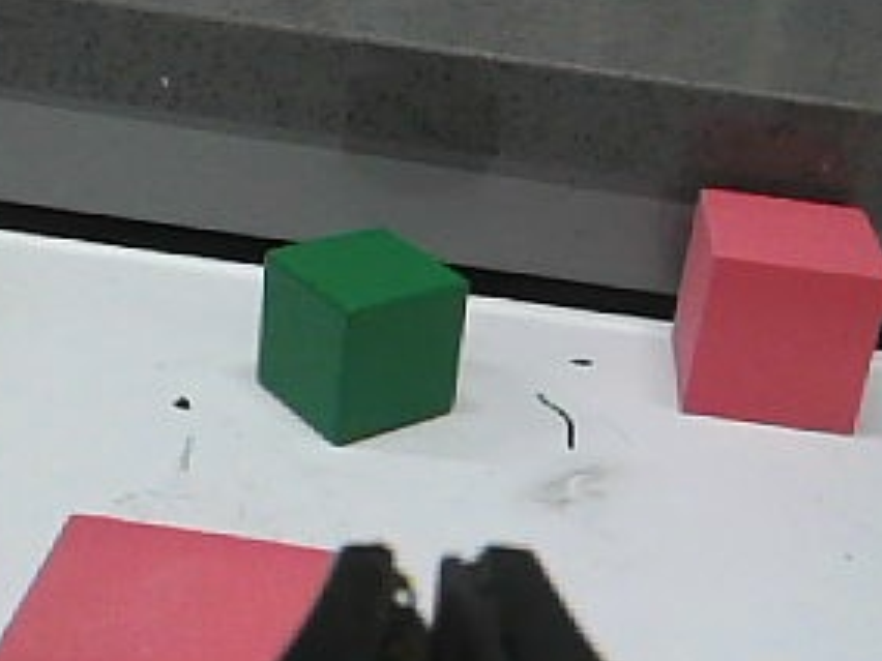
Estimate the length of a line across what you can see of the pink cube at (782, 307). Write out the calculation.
Actual span ≈ 7.9 cm
Opposite edges: (767, 419), (798, 201)
Apparent span = sqrt((798 - 767)^2 + (419 - 201)^2) = 220 px
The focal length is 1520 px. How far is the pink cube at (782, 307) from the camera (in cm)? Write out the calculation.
Depth = focal length * actual span / apparent span = 1520 * 7.9 / 220 = 54.6 cm
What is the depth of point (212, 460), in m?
0.46
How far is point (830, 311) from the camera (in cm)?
49.7
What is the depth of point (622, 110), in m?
0.55
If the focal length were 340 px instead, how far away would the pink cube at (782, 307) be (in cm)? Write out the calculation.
Depth = focal length * actual span / apparent span = 340 * 7.9 / 220 = 12.2 cm
